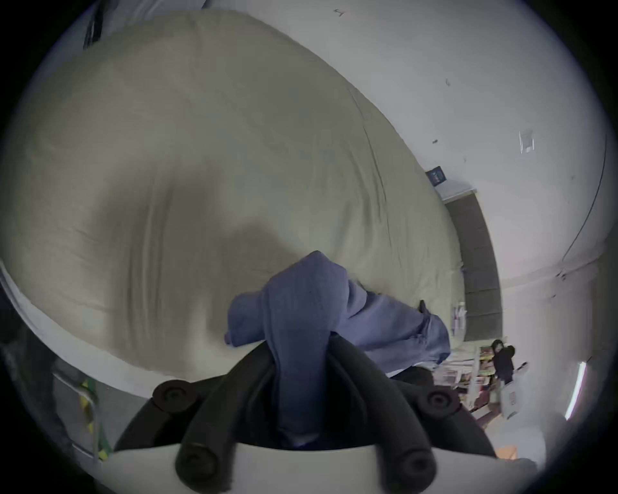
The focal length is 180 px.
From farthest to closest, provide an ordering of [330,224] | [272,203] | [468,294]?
[468,294]
[330,224]
[272,203]

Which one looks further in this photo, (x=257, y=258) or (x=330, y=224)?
(x=330, y=224)

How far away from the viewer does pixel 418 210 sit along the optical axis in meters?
0.610

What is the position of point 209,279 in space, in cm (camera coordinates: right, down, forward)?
(-9.9, 3.1, 16.3)

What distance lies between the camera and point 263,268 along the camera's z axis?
20.1 centimetres

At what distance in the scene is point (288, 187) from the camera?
0.249 m

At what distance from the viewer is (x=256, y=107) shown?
0.809 ft

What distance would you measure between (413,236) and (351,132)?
35.7cm

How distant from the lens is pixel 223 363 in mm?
147

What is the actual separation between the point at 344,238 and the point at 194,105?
0.318 meters

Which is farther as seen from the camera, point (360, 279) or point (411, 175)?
point (411, 175)

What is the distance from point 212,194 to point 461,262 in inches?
55.51

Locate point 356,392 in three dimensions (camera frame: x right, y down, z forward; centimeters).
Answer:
(1.7, 5.2, 5.0)

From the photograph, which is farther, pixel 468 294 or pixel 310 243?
pixel 468 294

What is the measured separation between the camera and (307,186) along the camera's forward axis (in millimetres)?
271

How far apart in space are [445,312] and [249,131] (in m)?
0.907

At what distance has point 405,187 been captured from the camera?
58.2 centimetres

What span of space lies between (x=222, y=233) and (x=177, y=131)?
0.154 meters

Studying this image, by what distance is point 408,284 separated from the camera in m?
0.411

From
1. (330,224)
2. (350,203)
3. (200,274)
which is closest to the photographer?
(200,274)

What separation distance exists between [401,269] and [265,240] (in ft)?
1.098

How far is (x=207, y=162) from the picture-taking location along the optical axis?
18.3 centimetres

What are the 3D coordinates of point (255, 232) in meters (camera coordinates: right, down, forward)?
(-0.062, -0.018, 0.205)
